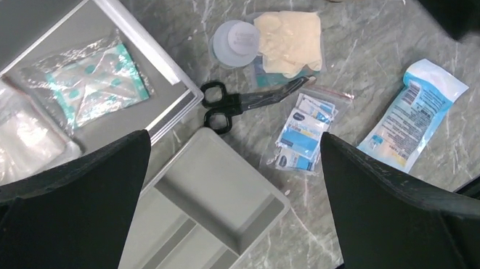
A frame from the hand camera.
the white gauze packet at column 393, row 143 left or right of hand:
Right
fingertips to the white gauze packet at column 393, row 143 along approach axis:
13.9 centimetres
